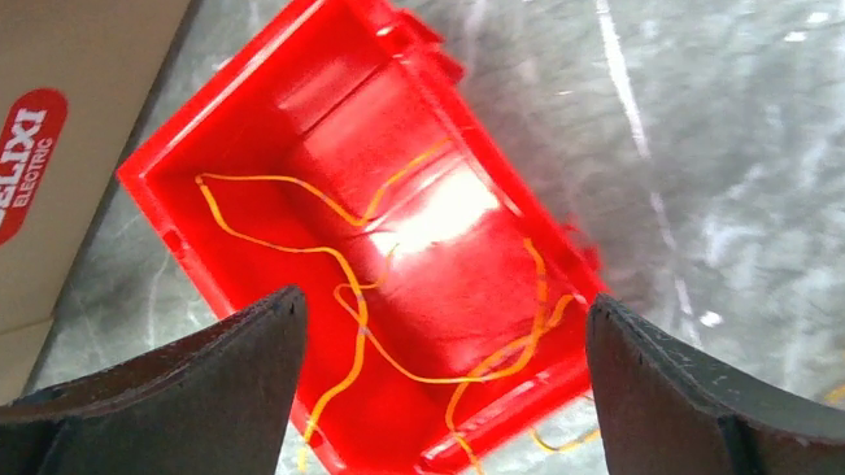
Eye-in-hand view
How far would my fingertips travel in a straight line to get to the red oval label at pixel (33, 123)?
About 19.8 centimeters from the red oval label.
